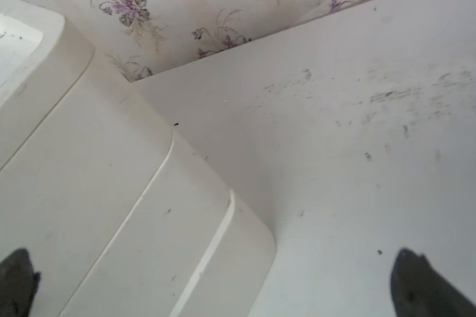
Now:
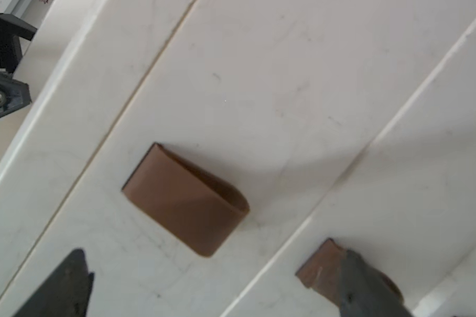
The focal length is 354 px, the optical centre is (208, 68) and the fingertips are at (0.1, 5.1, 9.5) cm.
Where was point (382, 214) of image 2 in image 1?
[100, 316]
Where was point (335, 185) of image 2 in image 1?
[70, 299]
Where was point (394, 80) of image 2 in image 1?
[104, 227]
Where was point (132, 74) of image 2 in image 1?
out of view
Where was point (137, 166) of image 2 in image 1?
out of view
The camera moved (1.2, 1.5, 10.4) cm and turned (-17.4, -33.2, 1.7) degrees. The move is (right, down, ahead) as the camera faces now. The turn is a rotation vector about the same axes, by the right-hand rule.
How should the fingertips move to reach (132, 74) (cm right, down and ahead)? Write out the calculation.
Same point in image 1: out of view, so can't triangulate
Depth ≈ 10.3 cm
Right of the camera = (x - centre x) · depth / focal length = (132 - 208) · 10.3 / 354 = -2.2 cm
Down from the camera = (y - centre y) · depth / focal length = (74 - 68) · 10.3 / 354 = 0.2 cm
From the fingertips = (right, down, depth) - fingertips = (-2.2, 0.2, 10.3) - (0.1, 5.1, 9.5) = (-2.3, -4.9, 0.8) cm
Would the fingertips close on that exact spot? no
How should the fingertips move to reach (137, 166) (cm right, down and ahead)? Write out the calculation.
Same point in image 1: out of view, so can't triangulate
Depth ≈ 11.0 cm
Right of the camera = (x - centre x) · depth / focal length = (137 - 208) · 11.0 / 354 = -2.2 cm
Down from the camera = (y - centre y) · depth / focal length = (166 - 68) · 11.0 / 354 = 3.0 cm
From the fingertips = (right, down, depth) - fingertips = (-2.2, 3.0, 11.0) - (0.1, 5.1, 9.5) = (-2.3, -2.1, 1.5) cm
Would the fingertips close on that exact spot? no
